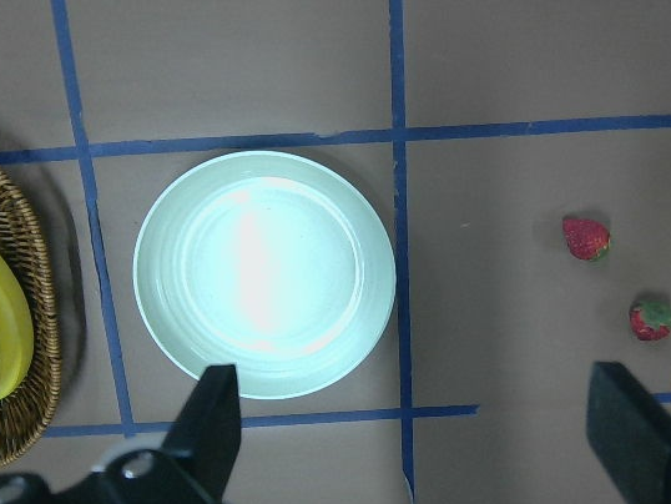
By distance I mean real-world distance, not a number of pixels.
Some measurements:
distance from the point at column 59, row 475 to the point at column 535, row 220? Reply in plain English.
The distance of the point at column 59, row 475 from the point at column 535, row 220 is about 46.3 centimetres.
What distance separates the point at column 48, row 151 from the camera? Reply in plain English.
In this image, the depth of the point at column 48, row 151 is roughly 45.0 centimetres.
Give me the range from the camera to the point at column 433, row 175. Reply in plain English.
The point at column 433, row 175 is at a depth of 44.6 centimetres.
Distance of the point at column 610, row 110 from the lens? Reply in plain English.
In camera coordinates, the point at column 610, row 110 has a depth of 42.8 centimetres.
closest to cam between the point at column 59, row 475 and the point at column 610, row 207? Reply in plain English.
Comparing the point at column 59, row 475 and the point at column 610, row 207, the smaller distance from the camera belongs to the point at column 610, row 207.
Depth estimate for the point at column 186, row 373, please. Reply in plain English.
Seen from the camera, the point at column 186, row 373 lies at a depth of 49.8 centimetres.
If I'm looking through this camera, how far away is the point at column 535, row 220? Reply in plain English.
In this image, the depth of the point at column 535, row 220 is roughly 45.3 centimetres.
